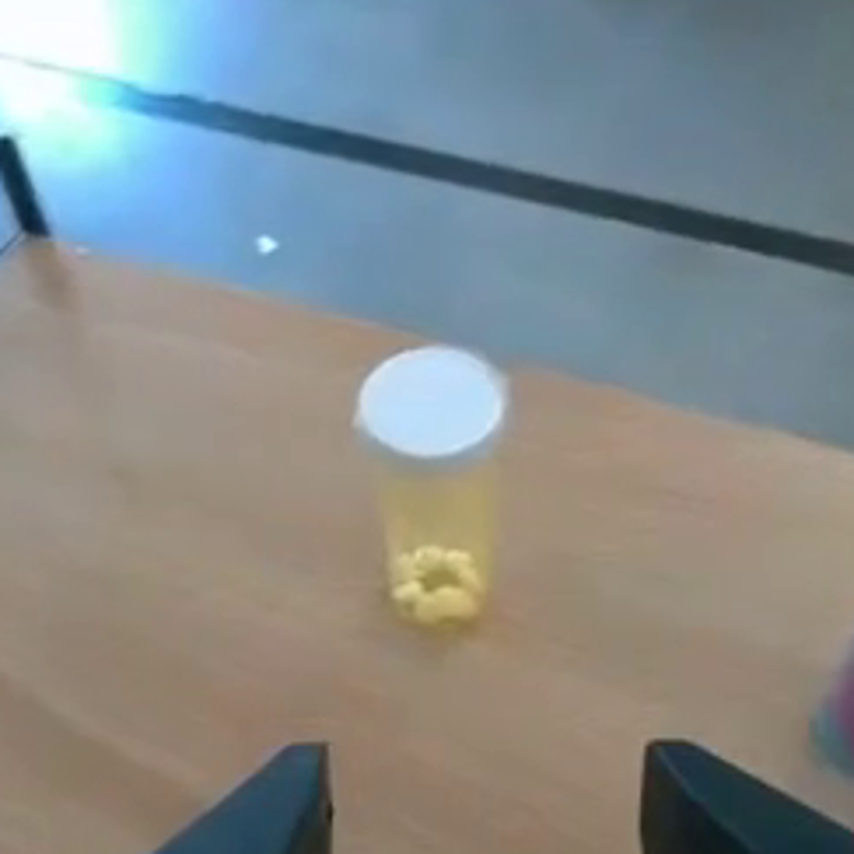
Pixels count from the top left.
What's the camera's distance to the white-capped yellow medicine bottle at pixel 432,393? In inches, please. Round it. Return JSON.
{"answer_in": 8}
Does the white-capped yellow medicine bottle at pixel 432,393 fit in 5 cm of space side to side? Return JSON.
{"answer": true}
